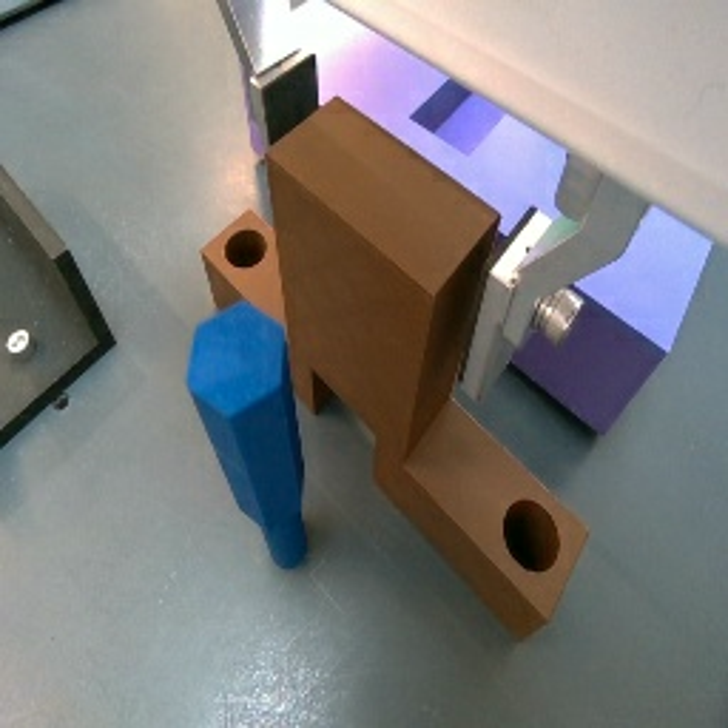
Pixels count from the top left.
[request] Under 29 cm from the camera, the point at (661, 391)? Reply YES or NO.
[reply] YES
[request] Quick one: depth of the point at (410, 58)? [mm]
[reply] Around 234 mm
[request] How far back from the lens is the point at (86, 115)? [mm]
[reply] Around 296 mm
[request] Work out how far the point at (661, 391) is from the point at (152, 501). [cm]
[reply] Around 23.7 cm
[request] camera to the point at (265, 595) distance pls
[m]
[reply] Around 0.169 m
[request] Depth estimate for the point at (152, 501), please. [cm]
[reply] Around 18.4 cm
